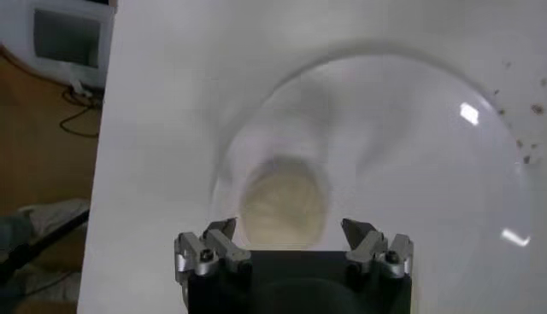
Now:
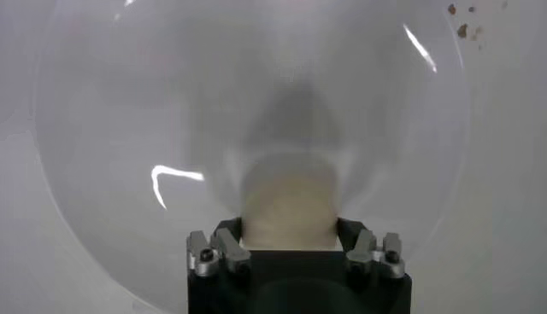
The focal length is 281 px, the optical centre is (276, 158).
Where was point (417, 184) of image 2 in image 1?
[481, 274]
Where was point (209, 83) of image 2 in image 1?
[334, 174]
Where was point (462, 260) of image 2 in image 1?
out of view
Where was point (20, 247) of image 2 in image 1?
[165, 278]
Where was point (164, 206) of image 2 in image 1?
hidden
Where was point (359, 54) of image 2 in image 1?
[449, 167]
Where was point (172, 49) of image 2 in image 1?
[312, 147]
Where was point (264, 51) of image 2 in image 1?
[379, 157]
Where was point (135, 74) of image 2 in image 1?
[283, 162]
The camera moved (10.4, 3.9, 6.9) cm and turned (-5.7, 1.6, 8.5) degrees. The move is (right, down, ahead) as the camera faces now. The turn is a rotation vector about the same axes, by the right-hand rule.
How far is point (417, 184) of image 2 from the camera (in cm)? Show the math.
Match in image 1: (481, 274)
Lens distortion: small
Without the rotation = (481, 274) rotated by (5.7, -1.6, -8.5) degrees = (476, 212)
Disparity in x = 476 - 417 = 59 px
Pixels from centre = 476 - 276 = 200 px
Depth = (focal length × move right - pixels from centre × move ahead) / disparity = (281 × 10.4 - 200 × 6.9) / 59 = (2922.4 - 1380) / 59 = 1542.4 / 59 = 26.1 cm
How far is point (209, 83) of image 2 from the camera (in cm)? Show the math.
Match in image 1: (334, 174)
Lens distortion: small
Without the rotation = (334, 174) rotated by (5.7, -1.6, -8.5) degrees = (326, 138)
Disparity in x = 326 - 209 = 117 px
Pixels from centre = 326 - 276 = 50 px
Depth = (focal length × move right - pixels from centre × move ahead) / disparity = (281 × 10.4 - 50 × 6.9) / 117 = (2922.4 - 345) / 117 = 2577.4 / 117 = 22.0 cm
